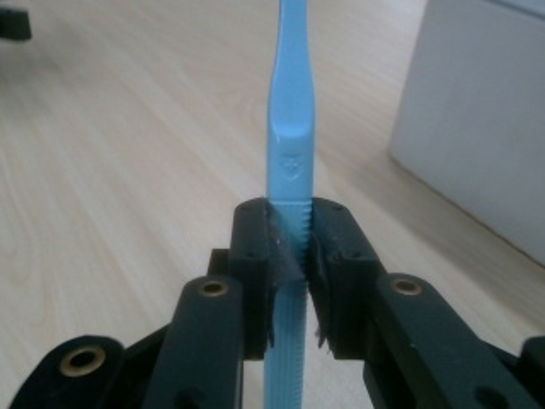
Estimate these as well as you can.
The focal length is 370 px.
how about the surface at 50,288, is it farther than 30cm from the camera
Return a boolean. false
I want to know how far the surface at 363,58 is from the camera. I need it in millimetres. roughly 334mm
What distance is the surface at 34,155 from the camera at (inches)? roughly 10.0in
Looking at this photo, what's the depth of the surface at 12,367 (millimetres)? roughly 168mm
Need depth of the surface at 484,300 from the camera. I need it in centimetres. roughly 19.4cm
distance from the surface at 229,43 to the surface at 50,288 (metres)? roughly 0.267m
